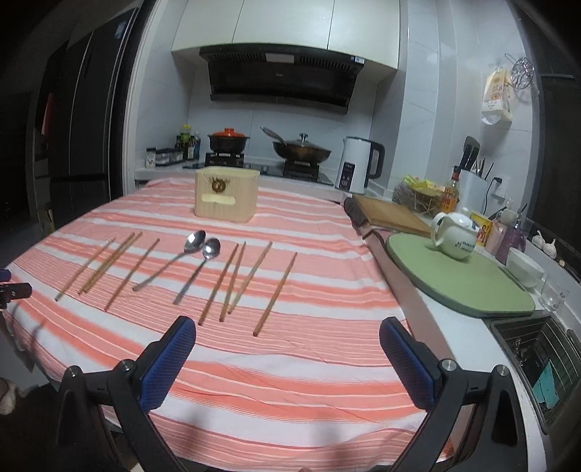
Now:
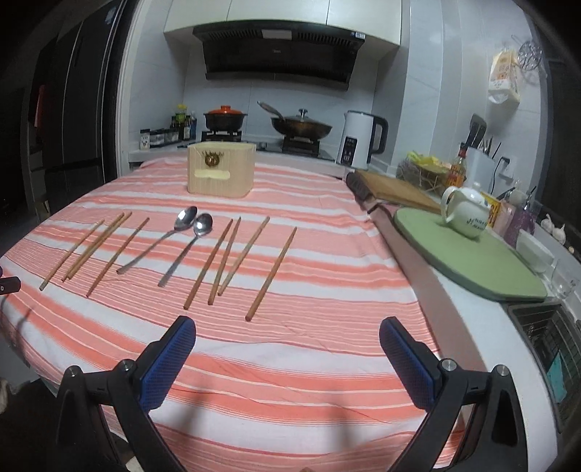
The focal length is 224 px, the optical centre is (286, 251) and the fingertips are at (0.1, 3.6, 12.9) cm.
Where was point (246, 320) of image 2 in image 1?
[253, 335]
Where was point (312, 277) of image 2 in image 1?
[310, 299]
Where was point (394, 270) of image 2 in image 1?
[385, 292]
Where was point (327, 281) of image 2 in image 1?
[325, 302]
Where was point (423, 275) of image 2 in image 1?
[411, 296]
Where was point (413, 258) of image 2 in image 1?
[402, 281]
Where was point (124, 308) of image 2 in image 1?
[142, 322]
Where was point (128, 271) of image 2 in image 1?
[143, 289]
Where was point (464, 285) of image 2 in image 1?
[449, 305]
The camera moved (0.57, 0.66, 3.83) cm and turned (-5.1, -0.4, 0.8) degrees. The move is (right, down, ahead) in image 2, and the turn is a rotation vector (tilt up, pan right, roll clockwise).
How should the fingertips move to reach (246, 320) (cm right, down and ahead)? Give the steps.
Same point in image 1: (253, 335)
Lens distortion: small
With the camera's turn undone = (253, 335) rotated by (5.1, 0.4, -0.8) degrees = (257, 313)
Disparity in x = 257 − 246 = 11 px
Pixels from centre = 257 − 286 = -29 px
Depth = (focal length × move right − pixels from centre × move ahead) ÷ disparity = (224 × 0.57 − (-29) × 3.83) ÷ 11 = (127.68 − (-111.07)) ÷ 11 = 238.75 ÷ 11 = 21.7 cm
Right of the camera ≈ -4.1 cm
Down from the camera ≈ 7.0 cm
From the fingertips = (right, down, depth) − fingertips = (-4.1, 7.0, 21.7) − (0.1, 3.6, 12.9) = (-4.2, 3.4, 8.8) cm
Between the fingers? no
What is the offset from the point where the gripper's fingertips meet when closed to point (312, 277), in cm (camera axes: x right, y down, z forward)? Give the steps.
Same point in image 1: (310, 299)
Lens distortion: small
With the camera's turn undone = (310, 299) rotated by (5.1, 0.4, -0.8) degrees = (312, 278)
Disparity in y = 278 − 277 = 1 px, too small to triangulate
Depth ≈ 30.2 cm
Right of the camera ≈ 3.5 cm
Down from the camera ≈ 3.7 cm
From the fingertips = (right, down, depth) − fingertips = (3.5, 3.7, 30.2) − (0.1, 3.6, 12.9) = (3.4, 0.1, 17.3) cm
Between the fingers? no
